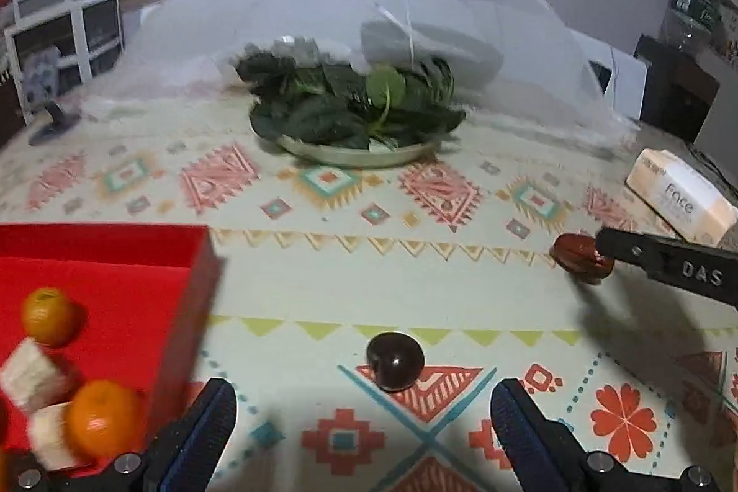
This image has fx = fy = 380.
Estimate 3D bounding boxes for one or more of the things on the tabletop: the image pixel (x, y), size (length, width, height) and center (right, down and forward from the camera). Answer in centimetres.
- dark round fruit: [396, 360], [2.5, 2.4, 2.2], [1.2, 5.7, 17.4] cm

